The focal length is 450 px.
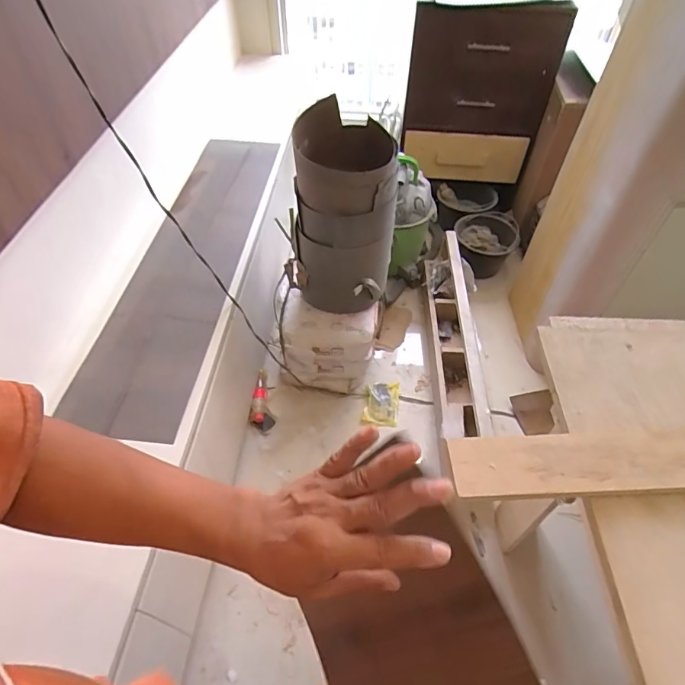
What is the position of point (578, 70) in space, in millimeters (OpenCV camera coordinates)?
(875, -1008, 1684)

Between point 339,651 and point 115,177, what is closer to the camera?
point 339,651

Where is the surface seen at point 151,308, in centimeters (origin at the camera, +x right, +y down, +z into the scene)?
(-47.1, -8.4, 111.9)

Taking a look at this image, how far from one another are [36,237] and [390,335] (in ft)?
3.78

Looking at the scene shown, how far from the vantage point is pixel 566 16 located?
1556 mm

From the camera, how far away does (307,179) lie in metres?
1.13

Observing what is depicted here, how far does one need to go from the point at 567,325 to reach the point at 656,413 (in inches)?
7.56

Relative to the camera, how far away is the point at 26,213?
0.88 m

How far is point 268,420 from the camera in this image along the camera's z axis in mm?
1468

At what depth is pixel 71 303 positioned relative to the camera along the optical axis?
113.8 cm

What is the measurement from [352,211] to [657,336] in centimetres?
71.0

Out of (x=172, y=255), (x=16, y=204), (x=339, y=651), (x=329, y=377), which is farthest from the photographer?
(x=329, y=377)

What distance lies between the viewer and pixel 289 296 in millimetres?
1471

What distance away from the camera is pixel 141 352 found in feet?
3.57

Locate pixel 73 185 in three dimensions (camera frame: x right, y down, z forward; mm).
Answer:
(-595, -347, 1006)

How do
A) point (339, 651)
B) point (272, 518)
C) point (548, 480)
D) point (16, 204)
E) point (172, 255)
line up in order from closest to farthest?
point (272, 518) < point (339, 651) < point (548, 480) < point (16, 204) < point (172, 255)

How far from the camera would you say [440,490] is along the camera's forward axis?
0.29m

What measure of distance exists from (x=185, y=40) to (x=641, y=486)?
1629 millimetres

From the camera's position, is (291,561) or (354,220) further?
(354,220)

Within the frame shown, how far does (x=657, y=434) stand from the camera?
60.6 cm

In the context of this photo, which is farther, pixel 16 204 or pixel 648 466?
pixel 16 204

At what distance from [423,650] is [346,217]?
3.198ft

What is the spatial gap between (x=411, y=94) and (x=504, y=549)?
1.57 metres
